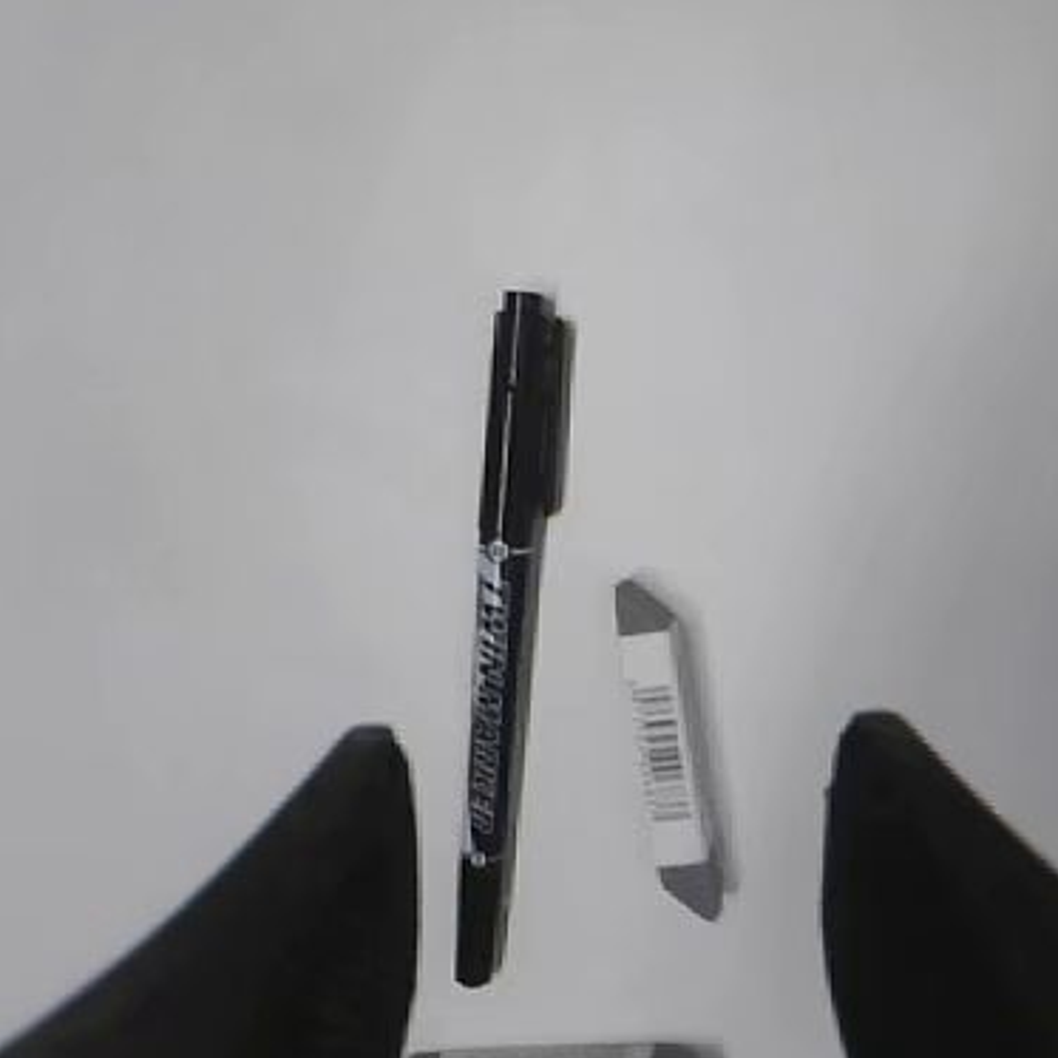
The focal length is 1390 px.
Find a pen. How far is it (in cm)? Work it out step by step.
Position in the image: (506, 633)
Endpoints: (487, 983), (537, 293)
Span in the image = √((537 − 487)² + (983 − 293)²) = 692 px
Actual span ≈ 13.7 cm
Distance from the camera = focal length × actual span / span in the image = 1390 × 13.7 / 692 = 27.5 cm
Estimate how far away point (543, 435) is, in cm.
26.3
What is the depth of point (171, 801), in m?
0.290
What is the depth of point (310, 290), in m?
0.270
